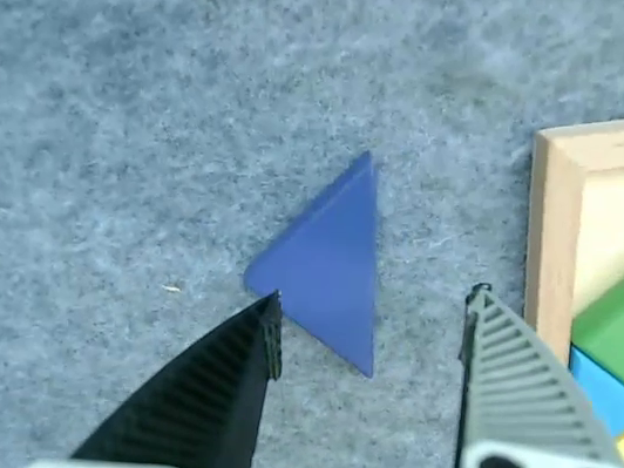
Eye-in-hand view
How much farther than the surface at [174, 76] is the surface at [449, 278] from the camera, in cm?
2.4 cm.
Determine whether the blue triangle at [329, 262] is positioned at a distance of less than 30 cm from the camera.
Yes.
So how far away from us is the surface at [108, 147] in this picture, in cm?
12.9 cm.
More than 10 cm between the camera and the surface at [49, 422]?
Yes.
how far is the blue triangle at [329, 262] from the surface at [47, 286] in real life
[cm]
7.8 cm.
How far is the surface at [47, 286] from where the picture was taken, in cm?
14.7 cm.
